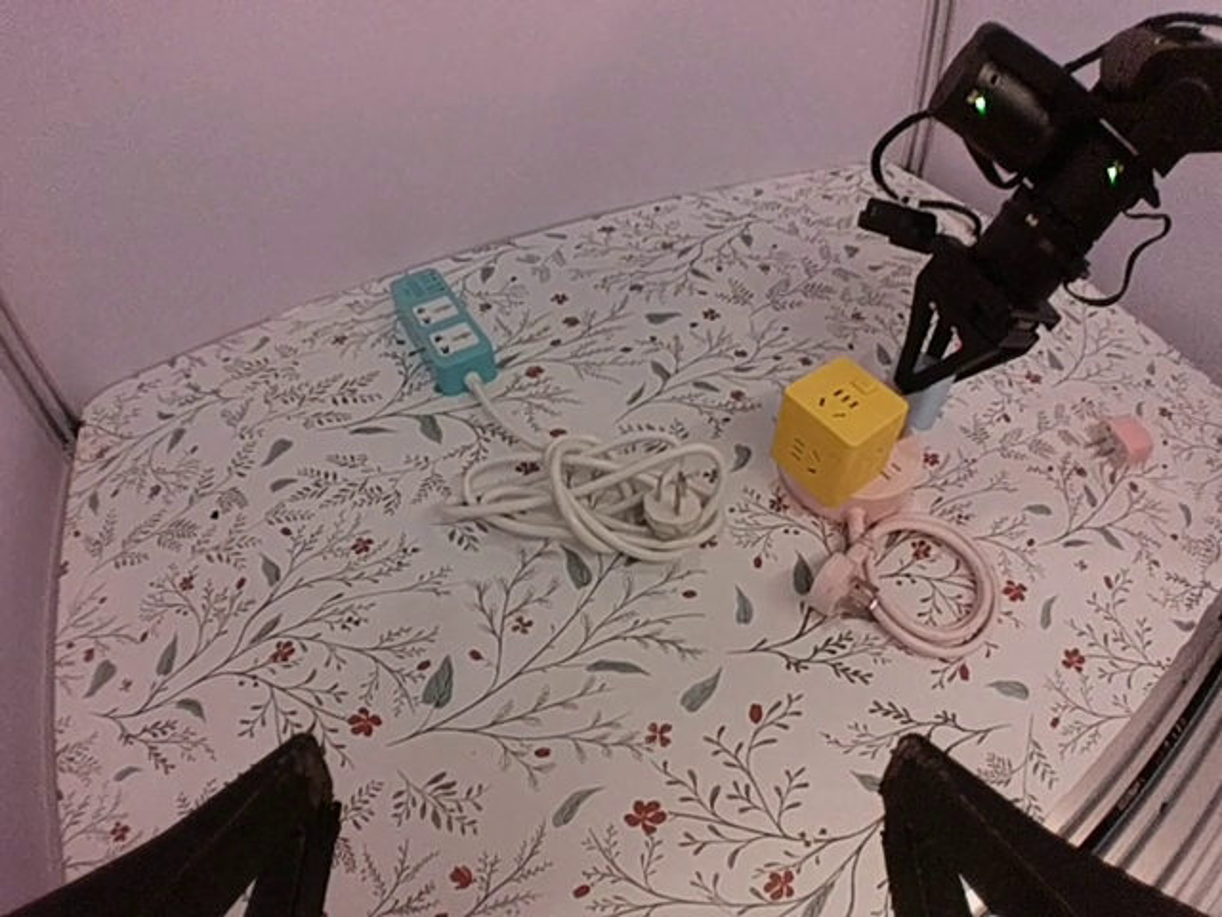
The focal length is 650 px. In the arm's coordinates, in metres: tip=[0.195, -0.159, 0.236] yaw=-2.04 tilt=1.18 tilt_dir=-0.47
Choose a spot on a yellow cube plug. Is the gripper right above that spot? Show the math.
Yellow cube plug: at (842, 419)
Spot straight below the gripper: (611, 890)
Error right in the image: about 0.136 m
Error up in the image: about 0.232 m
Image right, in the arm's axes = (cos(yaw), sin(yaw)) = (cos(-2.04), sin(-2.04)) = (-0.452, -0.892)
Image up, in the arm's axes = (-sin(yaw), cos(yaw)) = (0.892, -0.452)
Move = error right * image right + error up * image up = 0.136 * (-0.452, -0.892) + 0.232 * (0.892, -0.452) = (0.145, -0.226) m
Goal = tip + move = (0.195, -0.159) + (0.145, -0.226) = (0.340, -0.385) m
Length of the move = sqrt(0.145^2 + (-0.226)^2) = 0.269 m
Lined up (within 0.02 m)? 0.269 >= 0.02, so no
